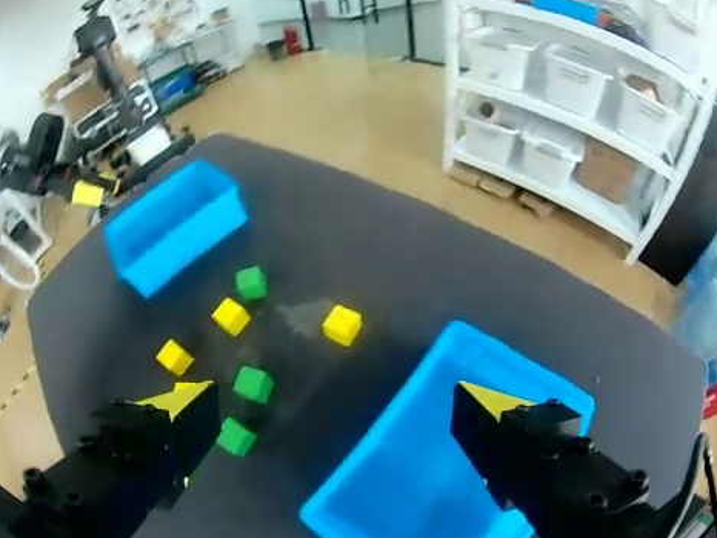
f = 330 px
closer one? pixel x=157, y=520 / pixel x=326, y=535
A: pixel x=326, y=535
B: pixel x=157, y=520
A

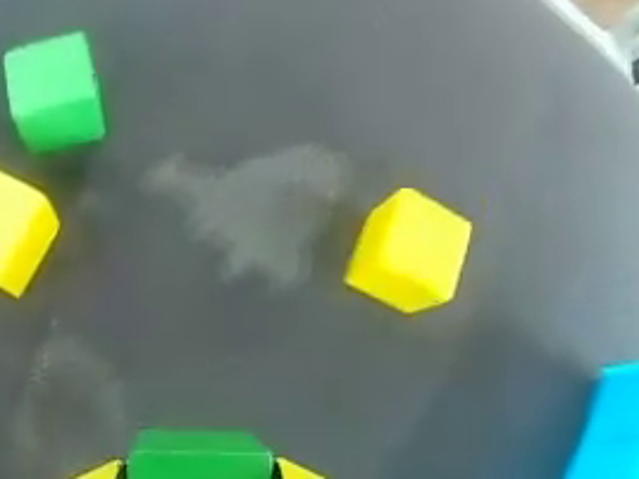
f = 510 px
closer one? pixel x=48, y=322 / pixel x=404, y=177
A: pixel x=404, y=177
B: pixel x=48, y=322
B

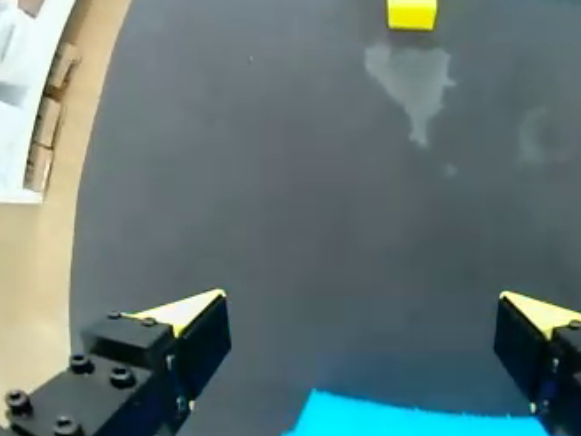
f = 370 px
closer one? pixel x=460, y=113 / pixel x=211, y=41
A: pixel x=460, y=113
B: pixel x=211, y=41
A

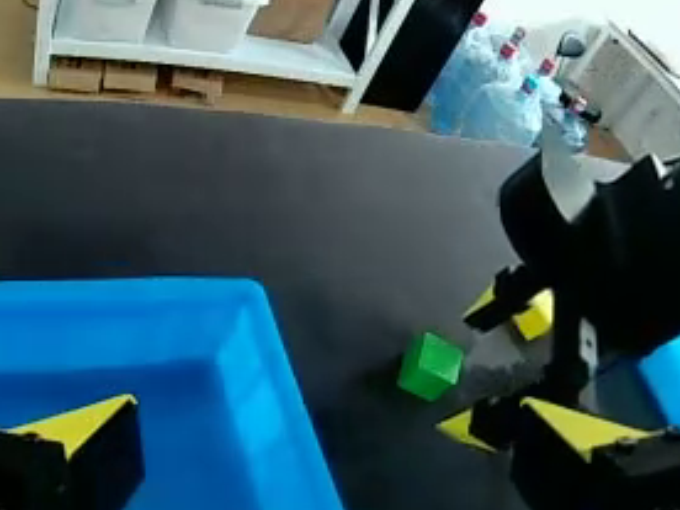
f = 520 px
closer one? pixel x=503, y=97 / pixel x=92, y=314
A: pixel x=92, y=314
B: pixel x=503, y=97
A

